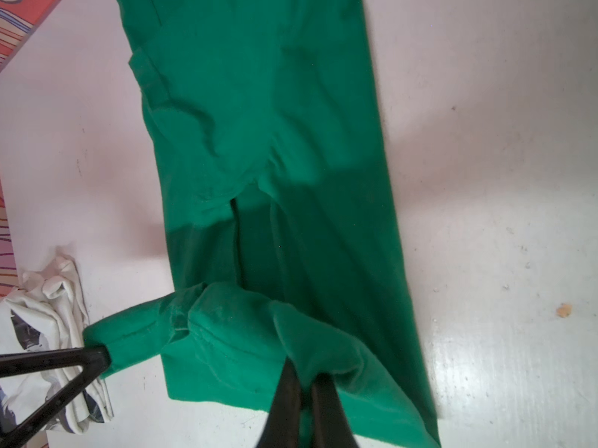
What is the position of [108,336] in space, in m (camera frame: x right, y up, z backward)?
(-0.145, -0.080, -0.192)

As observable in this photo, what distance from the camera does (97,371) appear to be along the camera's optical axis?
186 millimetres

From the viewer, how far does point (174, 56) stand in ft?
0.751

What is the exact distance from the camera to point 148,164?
0.281m

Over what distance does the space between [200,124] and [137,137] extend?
12.3cm

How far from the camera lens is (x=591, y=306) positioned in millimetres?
129

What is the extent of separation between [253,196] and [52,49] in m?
0.405

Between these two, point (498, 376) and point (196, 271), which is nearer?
point (498, 376)

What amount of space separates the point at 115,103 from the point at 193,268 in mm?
218

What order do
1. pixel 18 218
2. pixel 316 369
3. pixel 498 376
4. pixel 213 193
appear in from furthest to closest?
pixel 18 218, pixel 213 193, pixel 498 376, pixel 316 369

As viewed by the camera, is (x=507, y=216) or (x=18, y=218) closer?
(x=507, y=216)

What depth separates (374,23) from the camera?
0.164m

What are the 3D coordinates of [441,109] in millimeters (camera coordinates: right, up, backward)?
(86, 65, -151)

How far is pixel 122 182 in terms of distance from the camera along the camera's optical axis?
0.308 m

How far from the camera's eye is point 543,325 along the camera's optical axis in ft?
0.452

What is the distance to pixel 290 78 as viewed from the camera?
0.179m

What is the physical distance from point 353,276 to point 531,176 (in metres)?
0.113
